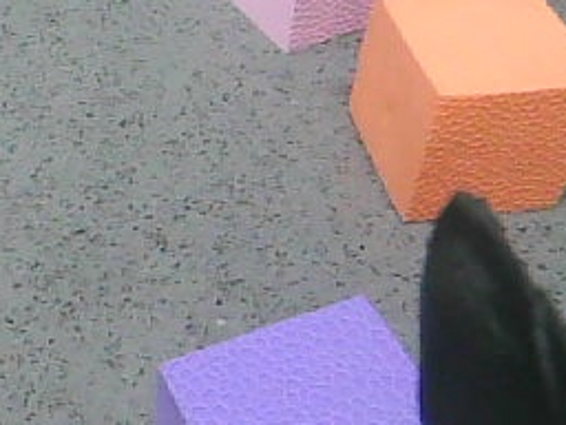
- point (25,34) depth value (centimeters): 44.9
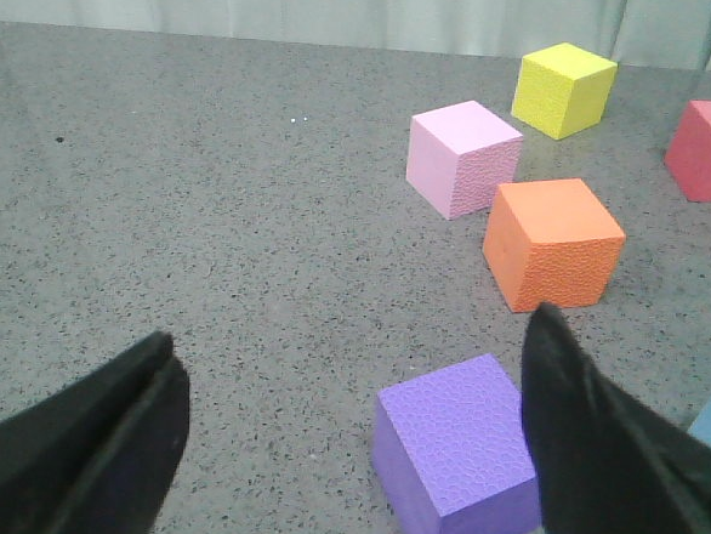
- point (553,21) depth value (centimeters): 65.8
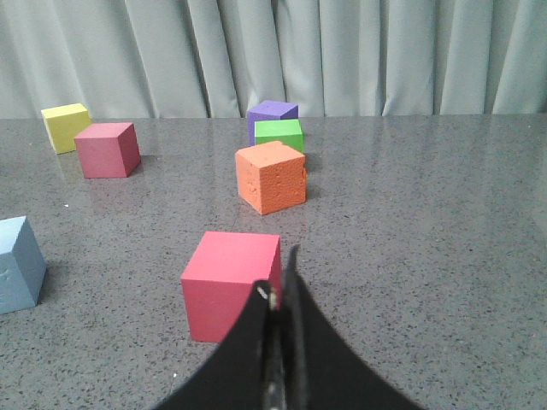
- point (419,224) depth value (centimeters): 44.7
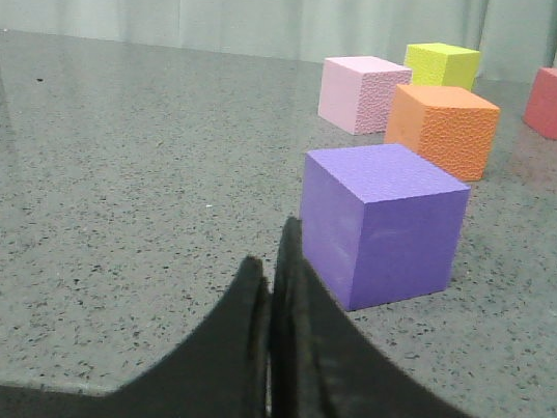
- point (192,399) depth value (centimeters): 6.3
